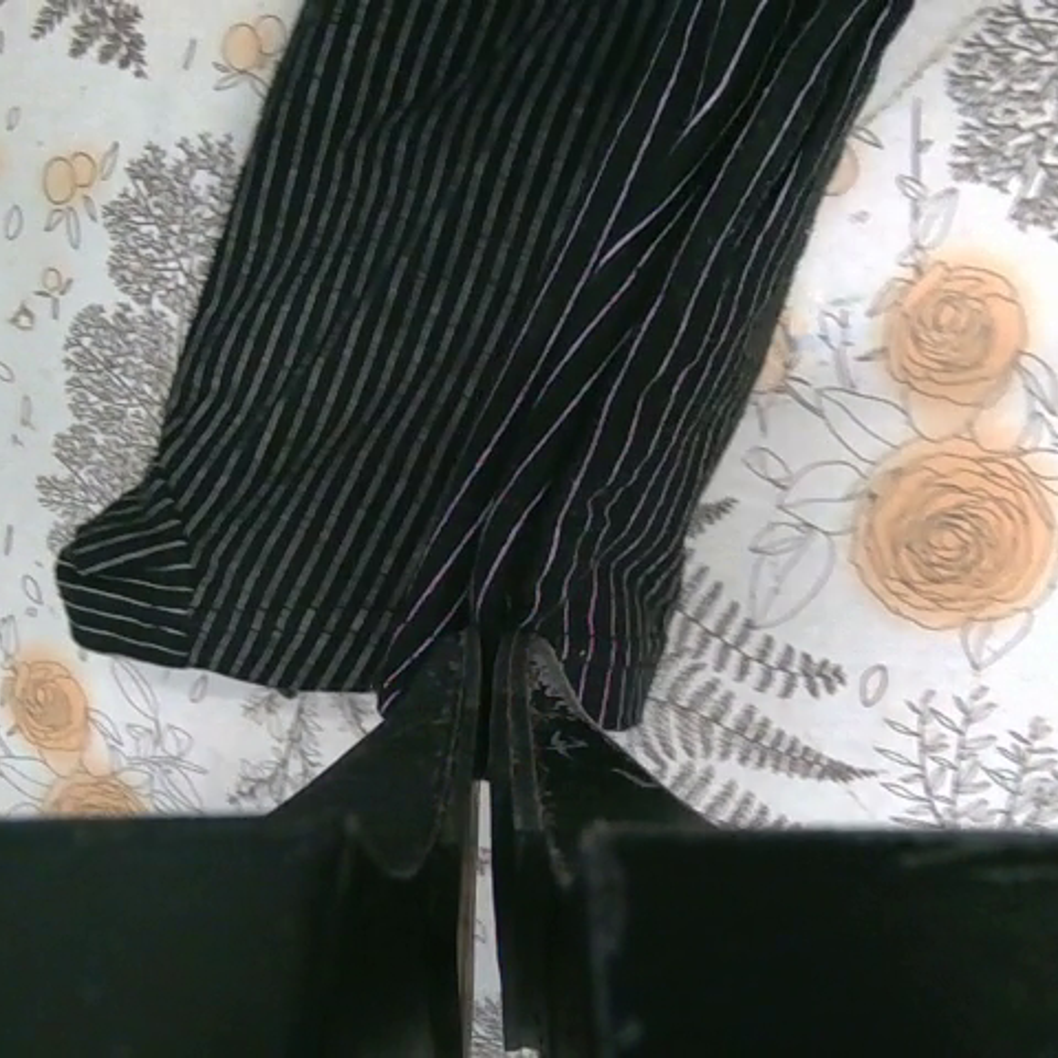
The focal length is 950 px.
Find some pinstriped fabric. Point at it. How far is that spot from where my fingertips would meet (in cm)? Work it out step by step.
Where the fingertips would meet: pixel (501, 658), depth ≈ 14.9 cm
Pinstriped fabric: pixel (541, 164), depth ≈ 20.1 cm
Ahead = object depth - fingertip depth = 20.1 - 14.9 = 5.2 cm
Right of the fingertips ≈ 0.8 cm
Down from the fingertips ≈ -9.8 cm
Total distance = √(ahead² + right² + down²) = √(5.2² + 0.8² + (-9.8)²) = 11.1 cm
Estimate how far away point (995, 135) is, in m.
0.182
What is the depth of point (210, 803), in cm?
25.7
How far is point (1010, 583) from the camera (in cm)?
19.4
